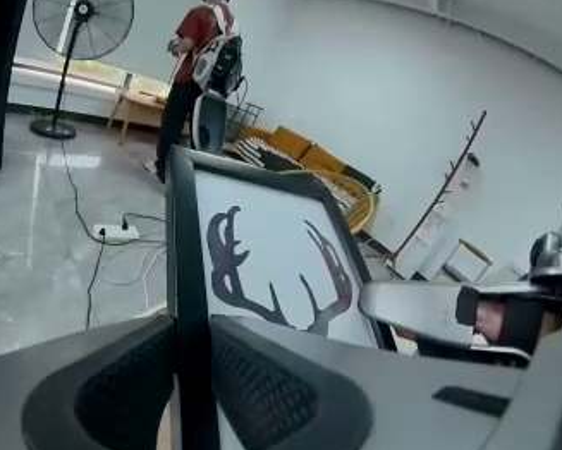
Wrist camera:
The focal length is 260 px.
Prompt: i need the depth for the fan seen at (x=81, y=9)
A rough figure will do.
Response: 1.1 meters.

Prompt: Work out how far the fan seen at (x=81, y=9) is from the standing person seen at (x=196, y=28). A rough figure will do.
Response: 0.9 meters.

Prompt: How far is point (x=311, y=109) from point (x=128, y=212)? A rough figure will do.
Response: 2.7 meters.

Prompt: Can you estimate how far point (x=293, y=71) is from point (x=399, y=52)? A rough figure will do.
Response: 1.3 meters.

